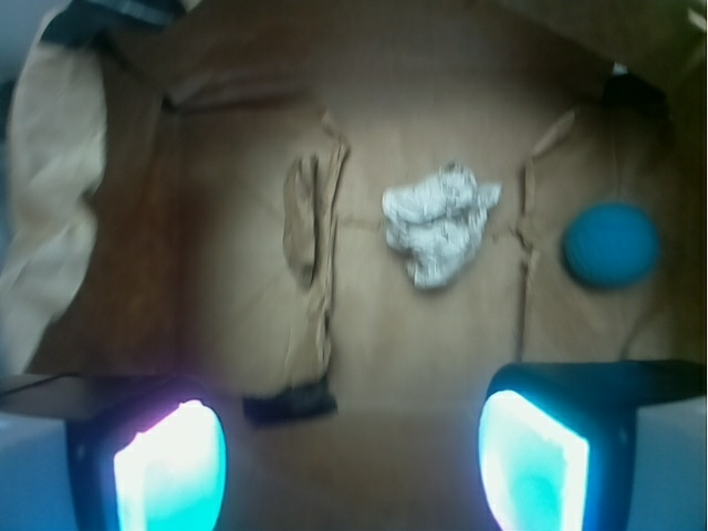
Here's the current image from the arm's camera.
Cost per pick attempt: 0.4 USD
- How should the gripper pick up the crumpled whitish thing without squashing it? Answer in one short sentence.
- Close the fingers around it gently, using only light force.
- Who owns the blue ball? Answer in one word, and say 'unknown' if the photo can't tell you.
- Unknown
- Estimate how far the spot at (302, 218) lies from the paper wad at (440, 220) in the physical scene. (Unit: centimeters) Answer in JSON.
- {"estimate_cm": 6.3}
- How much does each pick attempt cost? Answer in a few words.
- 0.4 USD
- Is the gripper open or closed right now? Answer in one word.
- Open
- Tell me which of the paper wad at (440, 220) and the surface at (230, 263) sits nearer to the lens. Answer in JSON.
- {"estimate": "paper wad at (440, 220)"}
